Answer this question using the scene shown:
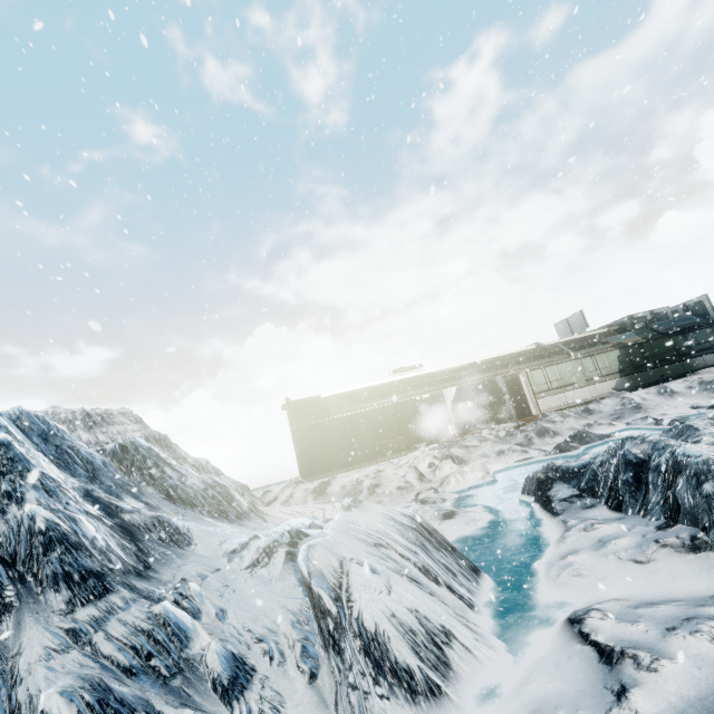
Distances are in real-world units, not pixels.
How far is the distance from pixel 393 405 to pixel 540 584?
15115 mm

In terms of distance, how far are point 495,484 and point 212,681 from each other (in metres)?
10.4

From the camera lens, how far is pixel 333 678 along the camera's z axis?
363 centimetres

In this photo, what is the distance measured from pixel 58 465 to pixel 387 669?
726cm

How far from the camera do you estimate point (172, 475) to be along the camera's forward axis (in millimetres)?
8578

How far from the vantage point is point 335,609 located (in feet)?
12.8

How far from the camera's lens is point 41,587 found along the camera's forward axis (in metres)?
4.24

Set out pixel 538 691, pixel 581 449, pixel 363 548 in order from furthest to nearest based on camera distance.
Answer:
pixel 581 449 > pixel 363 548 > pixel 538 691

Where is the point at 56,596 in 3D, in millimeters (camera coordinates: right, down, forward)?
(-3517, 2799, 4176)

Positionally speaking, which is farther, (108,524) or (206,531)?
(206,531)

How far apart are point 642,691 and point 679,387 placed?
21.2 meters

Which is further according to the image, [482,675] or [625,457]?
[625,457]

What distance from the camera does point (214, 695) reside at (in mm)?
3572

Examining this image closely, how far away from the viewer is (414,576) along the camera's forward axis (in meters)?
4.72

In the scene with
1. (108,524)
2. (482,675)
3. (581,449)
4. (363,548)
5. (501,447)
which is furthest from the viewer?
(501,447)

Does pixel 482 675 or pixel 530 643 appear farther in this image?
pixel 530 643

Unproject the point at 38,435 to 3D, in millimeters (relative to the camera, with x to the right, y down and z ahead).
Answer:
(-6813, 1682, 7637)

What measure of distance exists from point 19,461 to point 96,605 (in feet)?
10.2

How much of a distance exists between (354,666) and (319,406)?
17.3m

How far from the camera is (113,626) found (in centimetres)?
398

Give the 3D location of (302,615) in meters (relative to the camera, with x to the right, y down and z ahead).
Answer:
(-0.67, 3.21, 4.43)

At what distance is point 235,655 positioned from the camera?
3.97 m

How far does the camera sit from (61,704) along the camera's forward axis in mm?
3037
